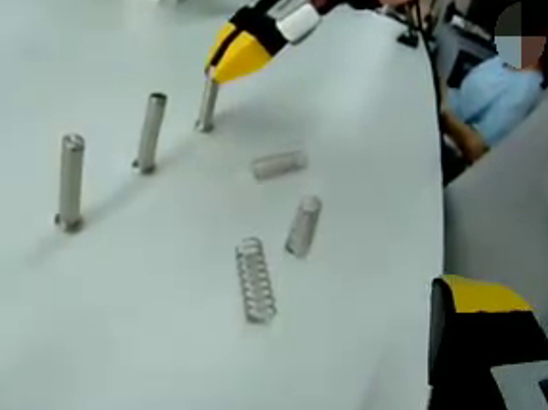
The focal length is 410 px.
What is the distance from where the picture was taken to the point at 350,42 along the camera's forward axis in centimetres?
87.7

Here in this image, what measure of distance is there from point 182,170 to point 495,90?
1.069 m

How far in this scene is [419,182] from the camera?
15.86 inches

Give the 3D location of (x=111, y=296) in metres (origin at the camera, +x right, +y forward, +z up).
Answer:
(-0.076, 0.185, -0.048)

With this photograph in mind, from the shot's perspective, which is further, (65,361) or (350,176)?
(350,176)

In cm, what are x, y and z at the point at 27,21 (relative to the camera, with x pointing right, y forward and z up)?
(-30.8, 40.3, 22.2)

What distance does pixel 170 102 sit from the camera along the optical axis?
0.362 m

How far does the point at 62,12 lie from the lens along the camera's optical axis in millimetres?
467

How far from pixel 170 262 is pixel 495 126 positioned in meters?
1.044

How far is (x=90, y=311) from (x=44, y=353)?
3.3 centimetres

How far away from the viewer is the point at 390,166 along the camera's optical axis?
0.408 m

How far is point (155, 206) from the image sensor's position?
0.809ft

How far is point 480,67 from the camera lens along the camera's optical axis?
1139mm

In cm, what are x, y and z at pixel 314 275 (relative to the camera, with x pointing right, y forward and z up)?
(2.6, 24.9, -4.4)

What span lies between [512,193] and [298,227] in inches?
8.21

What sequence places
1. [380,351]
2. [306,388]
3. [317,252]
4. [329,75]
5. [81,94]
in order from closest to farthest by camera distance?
[306,388], [380,351], [317,252], [81,94], [329,75]

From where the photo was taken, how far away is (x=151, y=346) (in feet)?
0.570

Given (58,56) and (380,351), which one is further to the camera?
(58,56)

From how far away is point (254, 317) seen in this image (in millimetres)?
209

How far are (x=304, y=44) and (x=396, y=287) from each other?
0.562m

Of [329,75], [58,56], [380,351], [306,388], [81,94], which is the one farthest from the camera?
[329,75]

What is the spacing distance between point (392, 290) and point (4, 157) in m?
0.270

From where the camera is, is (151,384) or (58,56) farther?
(58,56)
